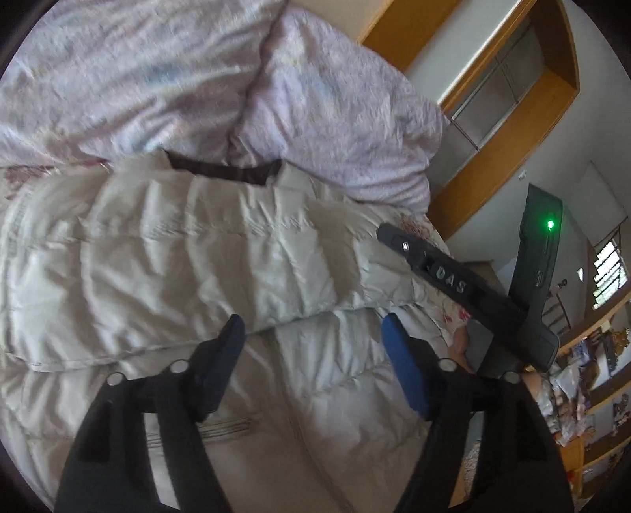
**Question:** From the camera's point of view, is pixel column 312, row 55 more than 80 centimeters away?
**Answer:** Nope

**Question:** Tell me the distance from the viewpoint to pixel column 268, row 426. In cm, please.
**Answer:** About 13.3 centimeters.

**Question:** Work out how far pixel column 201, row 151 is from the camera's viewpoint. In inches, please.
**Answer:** Around 14.0 inches.

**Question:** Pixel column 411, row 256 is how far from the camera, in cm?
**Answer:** Close to 16.1 centimeters.

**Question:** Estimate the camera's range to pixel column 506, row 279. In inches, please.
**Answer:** Approximately 106.0 inches.

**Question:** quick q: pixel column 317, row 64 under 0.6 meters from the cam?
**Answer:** Yep

